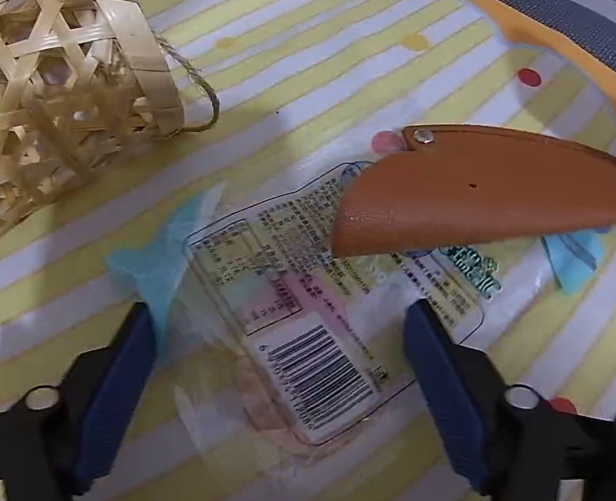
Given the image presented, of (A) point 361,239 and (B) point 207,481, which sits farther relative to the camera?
(A) point 361,239

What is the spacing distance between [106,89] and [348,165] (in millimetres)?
86

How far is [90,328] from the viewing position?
0.115m

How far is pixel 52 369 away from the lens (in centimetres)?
10.8

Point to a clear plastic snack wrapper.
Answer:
(311, 317)

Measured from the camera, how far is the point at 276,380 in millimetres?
111

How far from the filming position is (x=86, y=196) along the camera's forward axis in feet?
0.457

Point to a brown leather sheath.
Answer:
(496,188)

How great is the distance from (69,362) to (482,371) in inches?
4.35

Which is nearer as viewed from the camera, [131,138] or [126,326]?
[126,326]

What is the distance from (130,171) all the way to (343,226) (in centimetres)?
8.3

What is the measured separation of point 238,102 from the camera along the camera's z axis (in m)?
0.169

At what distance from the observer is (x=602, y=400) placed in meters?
0.103

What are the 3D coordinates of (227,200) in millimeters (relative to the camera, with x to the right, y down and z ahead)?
(-27, -17, 141)

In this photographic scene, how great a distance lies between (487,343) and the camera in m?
0.115

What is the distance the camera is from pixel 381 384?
0.363 ft

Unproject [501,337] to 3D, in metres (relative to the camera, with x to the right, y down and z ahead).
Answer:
(0.057, 0.027, 0.116)

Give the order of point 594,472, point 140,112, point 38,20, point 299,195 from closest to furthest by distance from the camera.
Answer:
point 594,472 → point 38,20 → point 140,112 → point 299,195

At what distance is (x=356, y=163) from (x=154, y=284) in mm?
81
